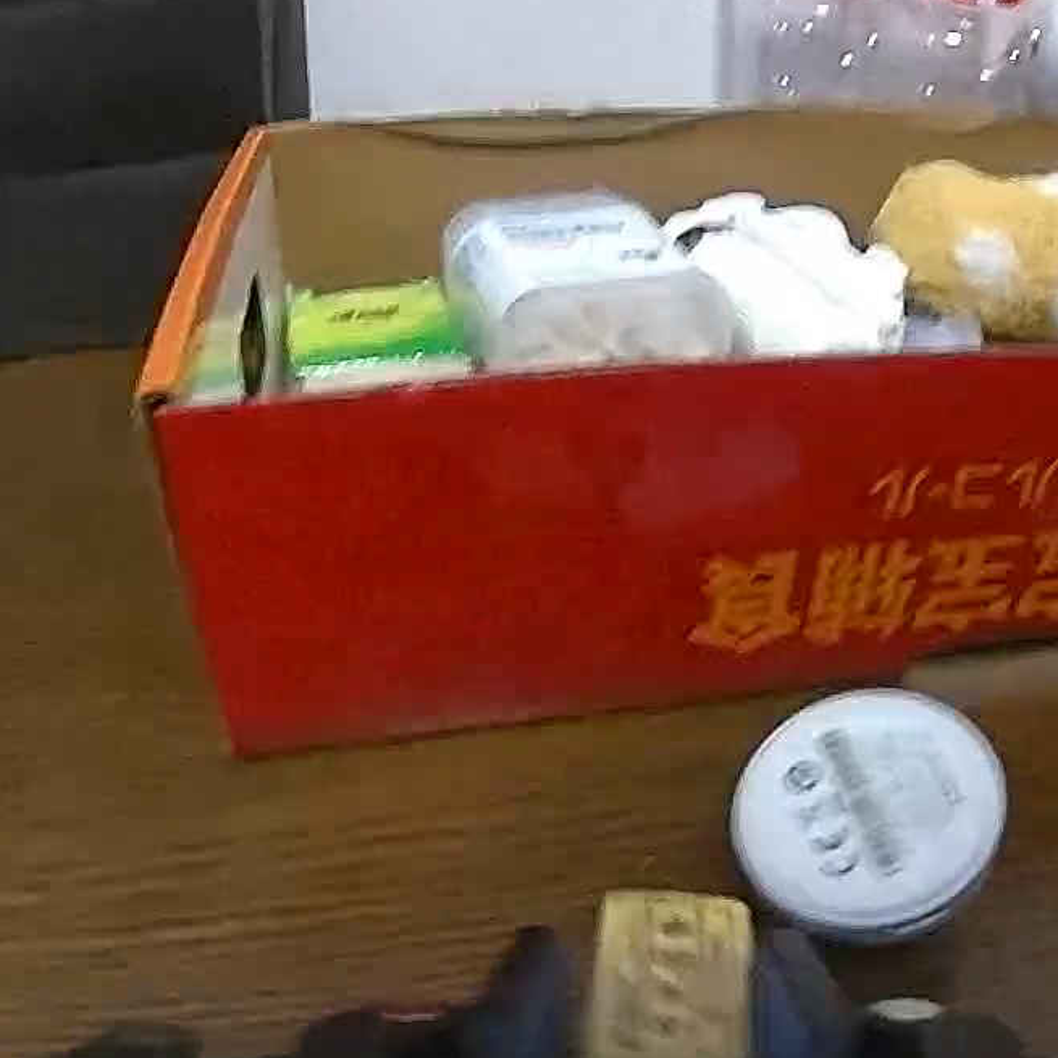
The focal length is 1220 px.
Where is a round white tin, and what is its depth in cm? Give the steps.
Position in the image: (868, 818)
Edge pixels: (731, 802), (1004, 830)
Span in pixels = √((1004 − 731)² + (830 − 802)²) = 274 px
Real span ≈ 4.1 cm
Distance from the camera = focal length × real span ÷ span in pixels = 1220 × 4.1 ÷ 274 = 18.3 cm
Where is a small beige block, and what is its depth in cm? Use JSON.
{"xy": [674, 1028], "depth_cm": 14.7}
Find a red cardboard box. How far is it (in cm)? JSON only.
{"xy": [829, 561], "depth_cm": 21.1}
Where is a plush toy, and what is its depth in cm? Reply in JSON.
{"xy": [1039, 249], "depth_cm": 35.2}
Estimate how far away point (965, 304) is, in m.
0.365
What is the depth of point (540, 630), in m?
0.206
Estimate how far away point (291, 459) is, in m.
0.174
